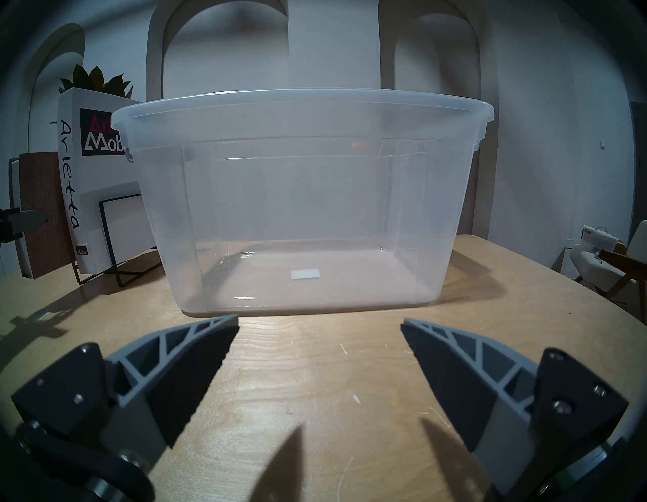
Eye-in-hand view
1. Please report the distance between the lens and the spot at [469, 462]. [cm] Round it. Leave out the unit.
12
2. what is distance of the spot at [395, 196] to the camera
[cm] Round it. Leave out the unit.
25
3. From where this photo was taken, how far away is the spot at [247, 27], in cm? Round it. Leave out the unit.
127
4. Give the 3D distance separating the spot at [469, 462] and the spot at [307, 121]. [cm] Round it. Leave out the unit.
27
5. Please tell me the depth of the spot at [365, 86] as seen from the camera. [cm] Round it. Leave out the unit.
126
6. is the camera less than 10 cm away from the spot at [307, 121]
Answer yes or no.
No
